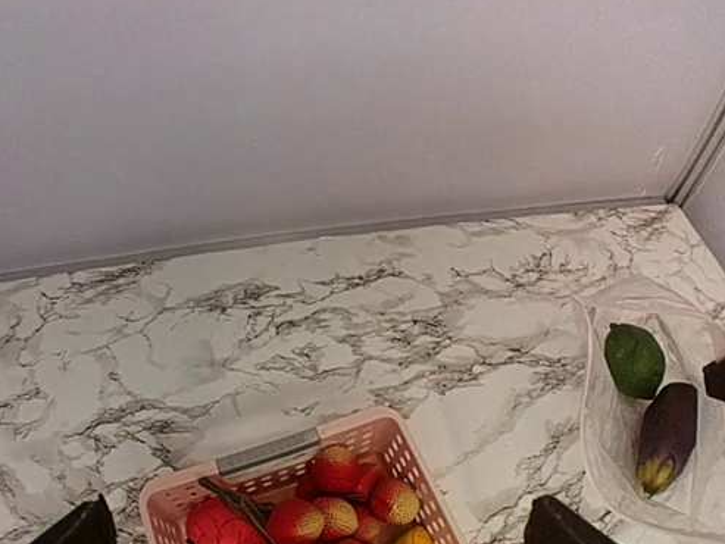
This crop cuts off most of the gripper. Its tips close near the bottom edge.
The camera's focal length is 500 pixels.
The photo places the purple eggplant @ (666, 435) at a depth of 364 mm.
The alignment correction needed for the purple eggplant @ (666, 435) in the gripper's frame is 325 mm right and 199 mm down.
